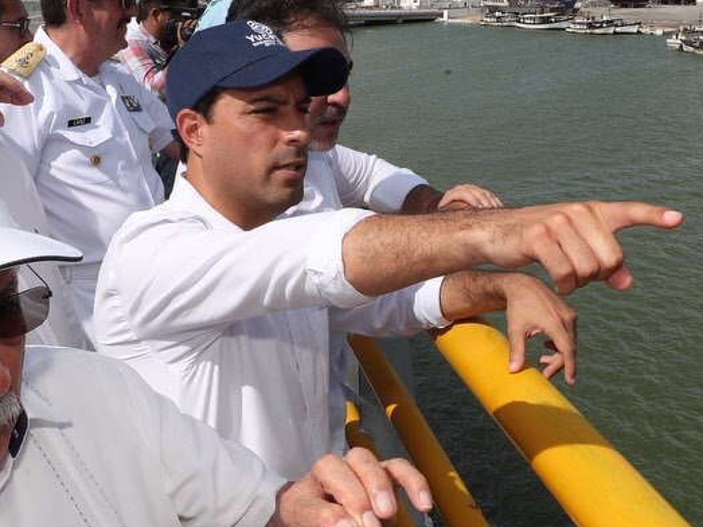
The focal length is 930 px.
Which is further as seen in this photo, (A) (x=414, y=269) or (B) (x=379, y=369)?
(B) (x=379, y=369)

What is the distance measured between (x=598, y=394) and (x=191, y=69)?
12711mm

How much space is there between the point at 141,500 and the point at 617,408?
1295 cm

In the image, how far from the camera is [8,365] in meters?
1.47

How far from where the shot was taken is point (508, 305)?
1915 millimetres

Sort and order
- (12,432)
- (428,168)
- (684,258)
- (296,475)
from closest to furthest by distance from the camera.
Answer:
(12,432) < (296,475) < (684,258) < (428,168)

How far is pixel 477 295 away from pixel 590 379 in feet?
42.5

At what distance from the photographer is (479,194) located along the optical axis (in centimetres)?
282

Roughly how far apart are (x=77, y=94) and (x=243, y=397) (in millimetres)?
2728

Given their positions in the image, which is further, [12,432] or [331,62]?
[331,62]

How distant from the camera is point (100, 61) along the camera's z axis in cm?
479

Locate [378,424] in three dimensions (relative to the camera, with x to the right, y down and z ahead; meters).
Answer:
(0.08, 0.47, 2.73)

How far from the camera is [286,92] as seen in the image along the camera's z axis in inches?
84.6

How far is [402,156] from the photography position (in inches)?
1237

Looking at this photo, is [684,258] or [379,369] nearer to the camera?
[379,369]

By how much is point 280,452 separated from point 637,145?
3165 cm

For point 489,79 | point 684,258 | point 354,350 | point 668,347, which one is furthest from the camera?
point 489,79

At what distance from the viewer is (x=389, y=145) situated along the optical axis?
1314 inches

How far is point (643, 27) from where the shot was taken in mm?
77600

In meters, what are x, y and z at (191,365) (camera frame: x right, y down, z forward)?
(-0.34, 0.22, 2.11)

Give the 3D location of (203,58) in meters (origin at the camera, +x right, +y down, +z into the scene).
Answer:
(-0.33, -0.46, 2.20)

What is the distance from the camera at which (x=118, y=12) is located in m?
4.86

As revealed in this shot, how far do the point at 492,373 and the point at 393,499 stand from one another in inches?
15.0
